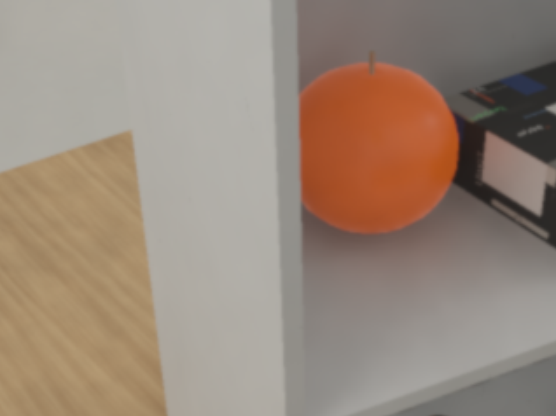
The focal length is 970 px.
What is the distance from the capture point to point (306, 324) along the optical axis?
0.391 meters

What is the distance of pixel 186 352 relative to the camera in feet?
1.519

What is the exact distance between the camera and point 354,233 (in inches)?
17.51

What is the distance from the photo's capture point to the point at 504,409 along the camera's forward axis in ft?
2.086
